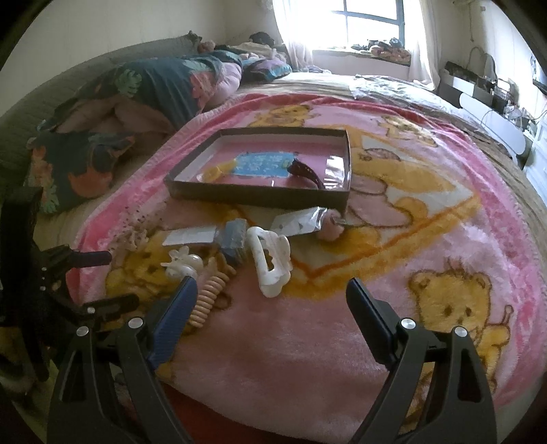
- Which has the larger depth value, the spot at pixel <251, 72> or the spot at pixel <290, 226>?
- The spot at pixel <251, 72> sits farther back.
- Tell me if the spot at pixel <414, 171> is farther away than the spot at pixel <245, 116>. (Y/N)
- N.
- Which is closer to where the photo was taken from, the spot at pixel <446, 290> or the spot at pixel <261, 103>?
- The spot at pixel <446, 290> is nearer the lens.
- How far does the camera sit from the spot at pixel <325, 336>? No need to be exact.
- Looks like 17cm.
